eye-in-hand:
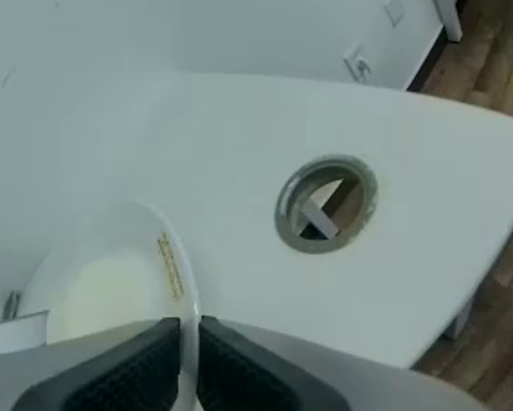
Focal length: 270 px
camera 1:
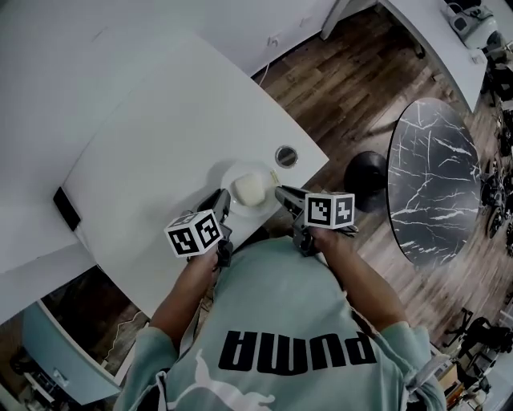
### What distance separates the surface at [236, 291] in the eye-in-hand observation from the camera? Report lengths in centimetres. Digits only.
17.9

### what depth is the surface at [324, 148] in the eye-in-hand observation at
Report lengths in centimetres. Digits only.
19.1

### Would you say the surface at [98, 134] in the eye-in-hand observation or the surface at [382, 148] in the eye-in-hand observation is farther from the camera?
surface at [98, 134] in the eye-in-hand observation

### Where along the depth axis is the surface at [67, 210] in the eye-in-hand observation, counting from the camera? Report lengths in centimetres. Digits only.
53.1

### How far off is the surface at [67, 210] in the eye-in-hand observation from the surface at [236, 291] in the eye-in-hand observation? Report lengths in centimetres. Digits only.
54.9

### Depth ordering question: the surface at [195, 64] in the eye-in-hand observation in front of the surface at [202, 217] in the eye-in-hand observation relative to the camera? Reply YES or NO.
NO

